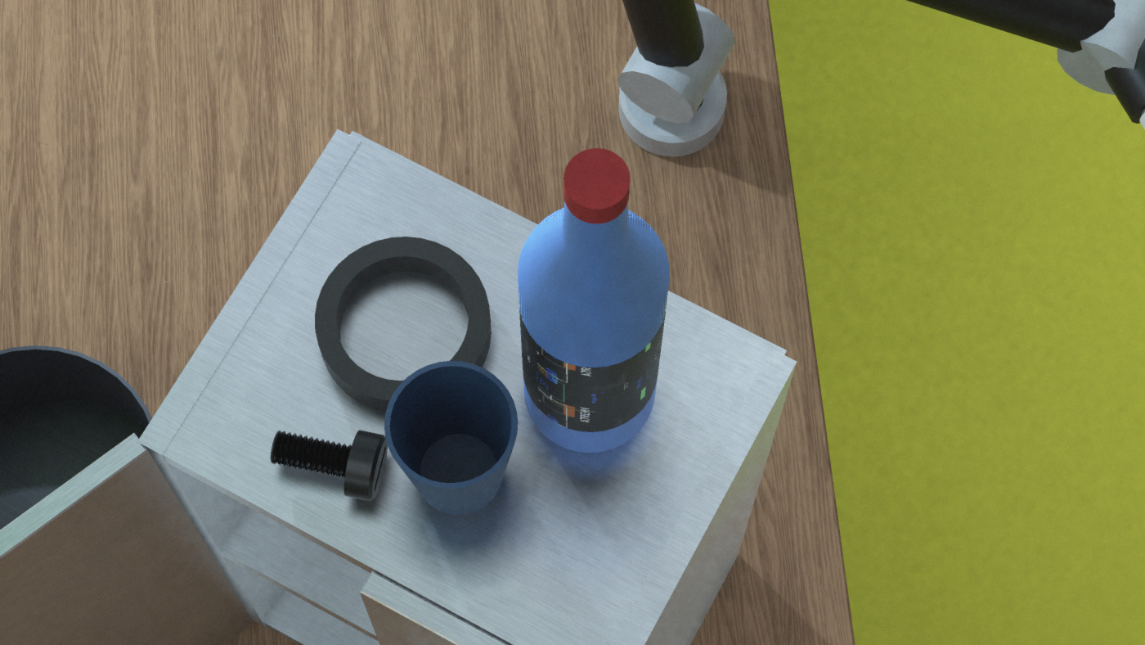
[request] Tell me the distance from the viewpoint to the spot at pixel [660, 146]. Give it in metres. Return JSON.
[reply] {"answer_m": 1.80}
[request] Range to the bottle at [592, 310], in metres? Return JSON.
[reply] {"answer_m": 1.06}
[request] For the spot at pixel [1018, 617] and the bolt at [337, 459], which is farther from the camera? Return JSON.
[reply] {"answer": "spot at pixel [1018, 617]"}
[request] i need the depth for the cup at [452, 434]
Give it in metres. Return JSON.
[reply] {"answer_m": 1.25}
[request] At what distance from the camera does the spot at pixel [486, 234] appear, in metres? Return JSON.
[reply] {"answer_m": 1.30}
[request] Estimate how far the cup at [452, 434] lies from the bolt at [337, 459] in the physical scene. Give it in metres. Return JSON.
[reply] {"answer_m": 0.07}
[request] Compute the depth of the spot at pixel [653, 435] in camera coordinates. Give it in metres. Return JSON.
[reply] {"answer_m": 1.26}
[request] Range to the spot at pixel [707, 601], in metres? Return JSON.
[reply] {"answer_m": 1.60}
